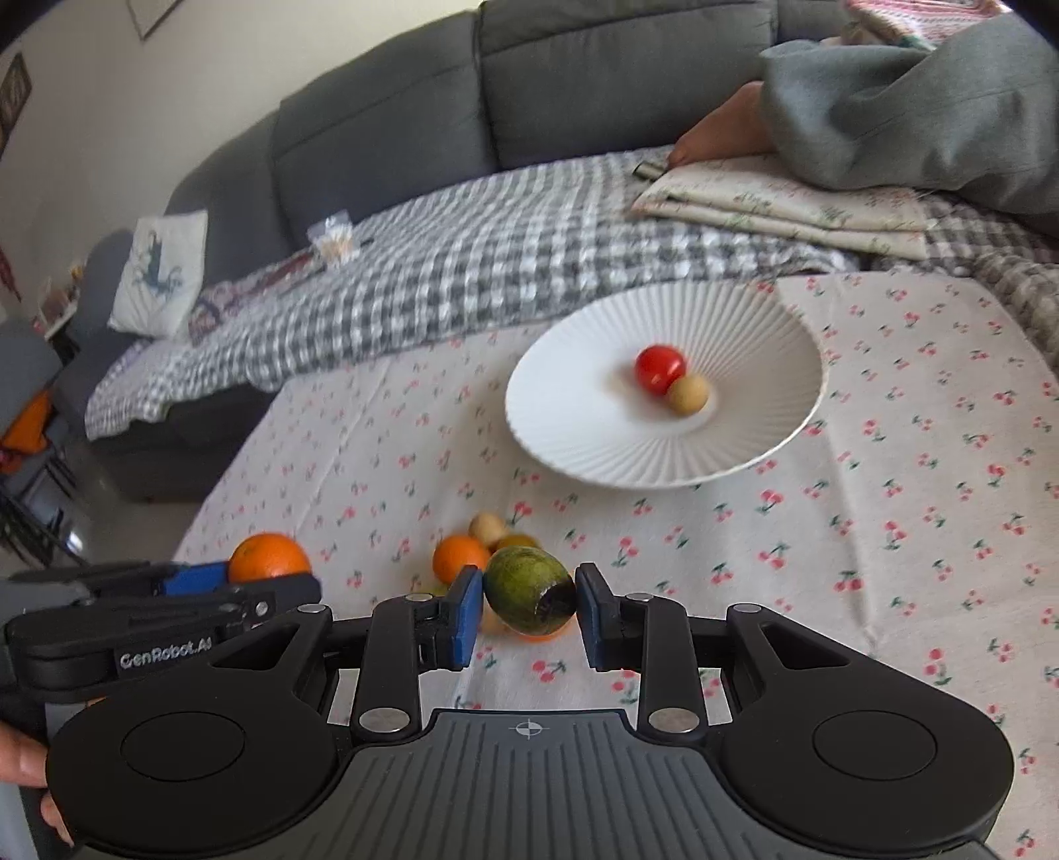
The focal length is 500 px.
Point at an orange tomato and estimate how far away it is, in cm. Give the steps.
Pixel: (457, 550)
Endpoints: (432, 567), (484, 545)
Size in pixels = sqrt((484 - 432)**2 + (567 - 545)**2) = 56 px
Real size ~ 3.3 cm
Distance from the camera = focal length * real size / size in pixels = 500 * 3.3 / 56 = 29.5 cm
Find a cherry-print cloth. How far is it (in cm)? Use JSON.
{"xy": [899, 530], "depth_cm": 21.3}
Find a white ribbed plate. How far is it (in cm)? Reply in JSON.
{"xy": [579, 410], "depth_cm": 34.6}
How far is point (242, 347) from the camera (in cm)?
65.8
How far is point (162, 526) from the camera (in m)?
1.145
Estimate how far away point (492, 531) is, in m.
0.292
